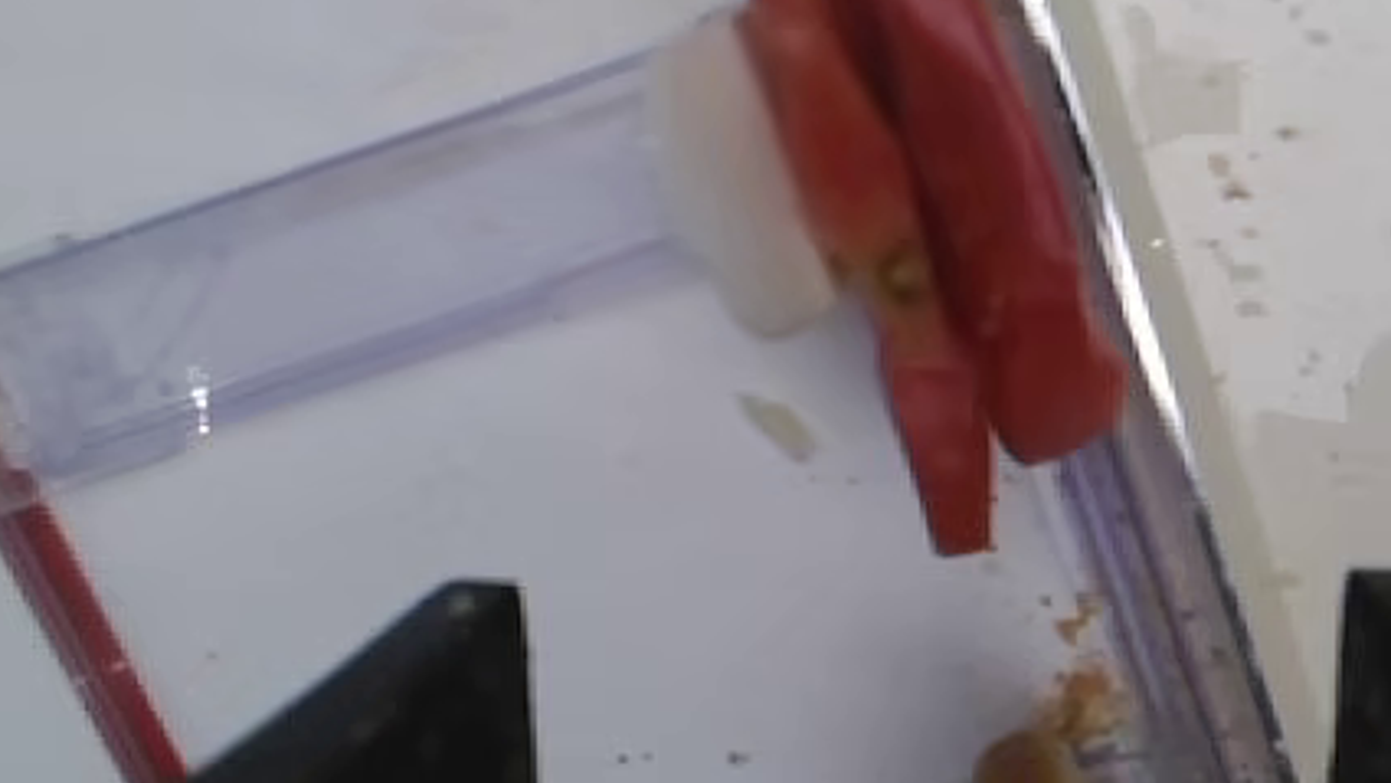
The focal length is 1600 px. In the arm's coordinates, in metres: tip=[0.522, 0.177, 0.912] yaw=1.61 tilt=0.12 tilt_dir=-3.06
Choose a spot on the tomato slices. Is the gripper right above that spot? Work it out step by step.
Tomato slices: pixel (921, 263)
Spot straight below the gripper: (928, 381)
Error right in the image: about -0.001 m
Error up in the image: about 0.014 m
Image right, in the arm's axes = (cos(yaw), sin(yaw)) = (cos(1.61), sin(1.61)) = (-0.039, 0.999)
Image up, in the arm's axes = (-sin(yaw), cos(yaw)) = (-0.999, -0.039)
Move = error right * image right + error up * image up = -0.001 * (-0.039, 0.999) + 0.014 * (-0.999, -0.039) = (-0.014, -0.002) m
Target = tip + move = (0.522, 0.177) + (-0.014, -0.002) = (0.508, 0.175) m
Distance to move = sqrt((-0.014)^2 + (-0.002)^2) = 0.014 m
Lined up (within 0.02 m)? 0.014 < 0.02, so yes
